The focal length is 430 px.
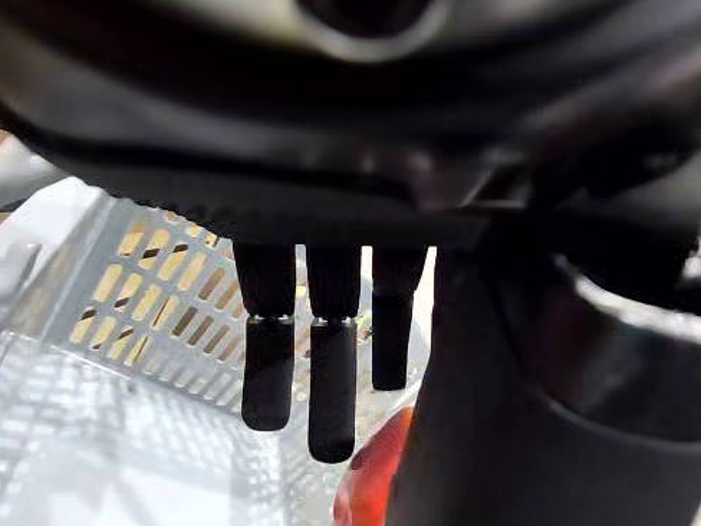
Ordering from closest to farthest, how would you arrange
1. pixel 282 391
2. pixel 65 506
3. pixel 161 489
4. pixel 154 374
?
1. pixel 282 391
2. pixel 65 506
3. pixel 161 489
4. pixel 154 374

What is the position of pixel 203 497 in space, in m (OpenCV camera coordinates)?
(-0.117, 0.186, 0.328)

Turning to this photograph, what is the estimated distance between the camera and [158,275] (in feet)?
1.10

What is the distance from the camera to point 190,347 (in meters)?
0.37

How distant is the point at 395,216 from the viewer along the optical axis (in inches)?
2.47

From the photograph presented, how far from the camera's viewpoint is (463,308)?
0.06m

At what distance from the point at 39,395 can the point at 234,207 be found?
33.4 cm

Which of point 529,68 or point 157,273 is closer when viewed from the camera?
point 529,68

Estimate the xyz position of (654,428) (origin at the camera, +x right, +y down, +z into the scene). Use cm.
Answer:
(3.5, 1.9, 4.7)

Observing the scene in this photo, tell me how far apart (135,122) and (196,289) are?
0.31 meters

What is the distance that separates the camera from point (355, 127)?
0.05m

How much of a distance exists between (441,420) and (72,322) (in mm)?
353

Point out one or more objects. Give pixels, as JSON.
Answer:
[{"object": "carrot", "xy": [349, 519]}]

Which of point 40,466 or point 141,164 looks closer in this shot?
point 141,164

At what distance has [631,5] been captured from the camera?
0.134 ft

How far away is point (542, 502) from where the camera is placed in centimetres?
4.9

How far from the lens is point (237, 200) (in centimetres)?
6.5

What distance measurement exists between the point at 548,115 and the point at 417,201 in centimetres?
1.8
